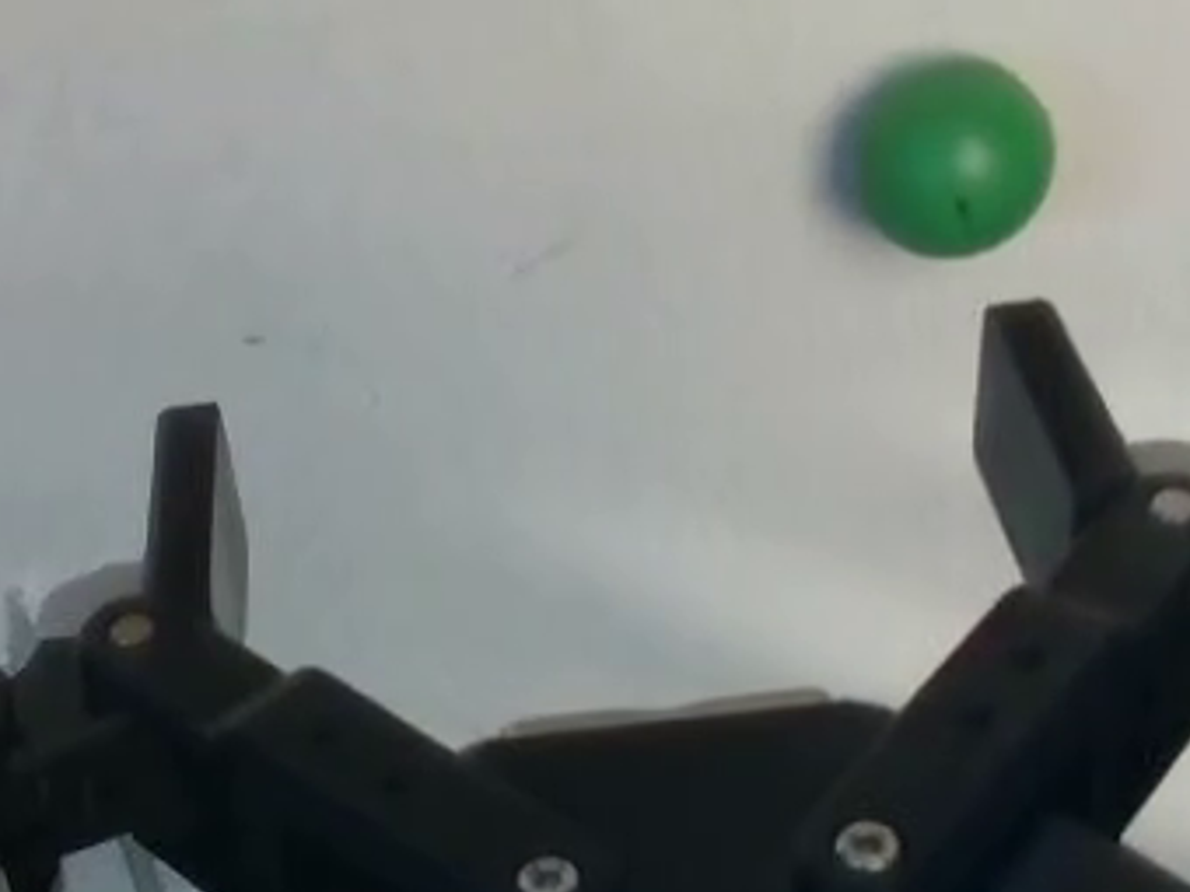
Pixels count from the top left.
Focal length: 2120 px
Planning a pinch grasp on the ball @ (950,159): how wide is it, in centimetres? A rough figure will do. Tell me briefly. Approximately 5 cm.
Find the depth of the ball @ (950,159). Measure in centimetres. A rough figure will do. Tell me briefly. Looks like 46 cm.
